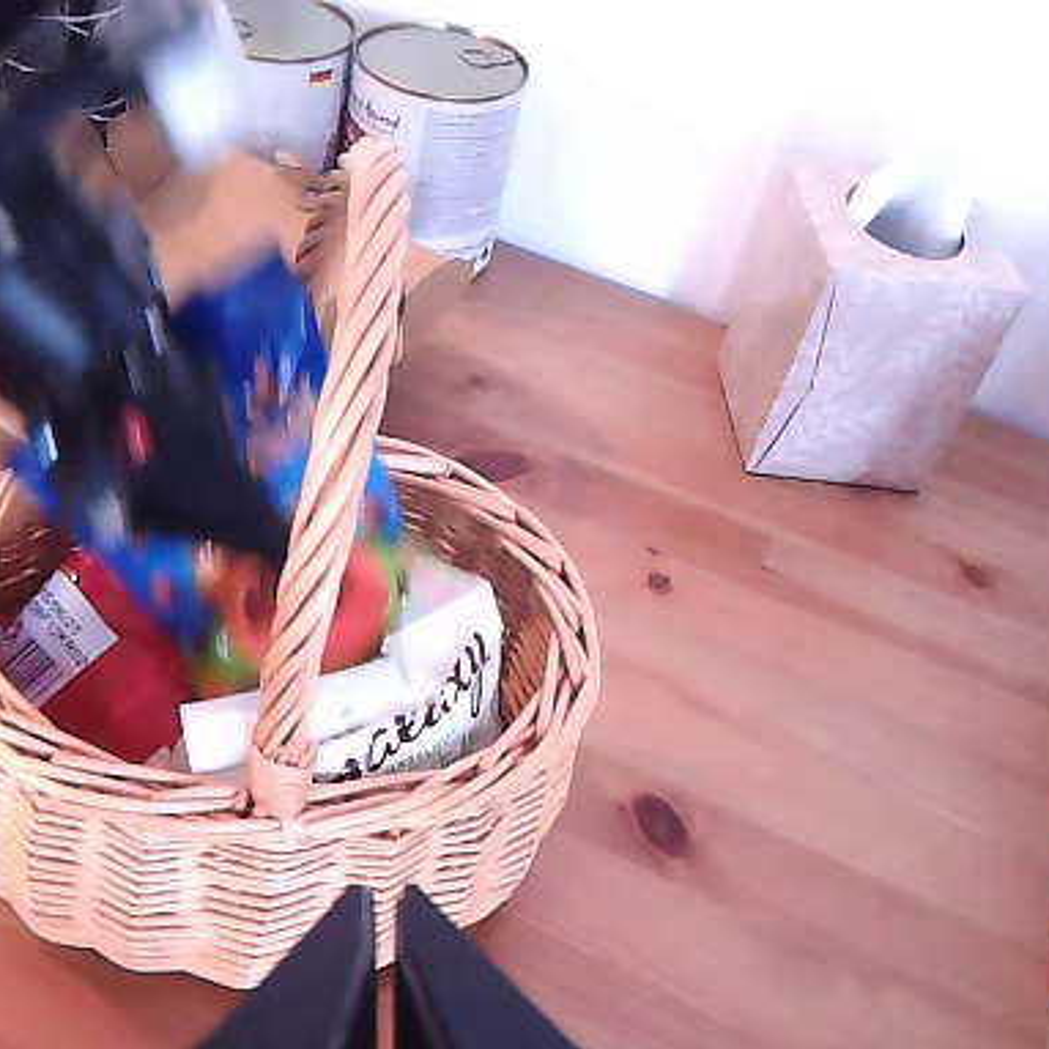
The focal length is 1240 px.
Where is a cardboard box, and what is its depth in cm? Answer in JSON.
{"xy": [858, 349], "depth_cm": 61.4}
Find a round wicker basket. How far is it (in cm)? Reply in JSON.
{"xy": [160, 869], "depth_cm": 35.1}
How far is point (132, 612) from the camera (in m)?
0.395
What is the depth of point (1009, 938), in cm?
48.9
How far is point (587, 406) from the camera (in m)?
0.700
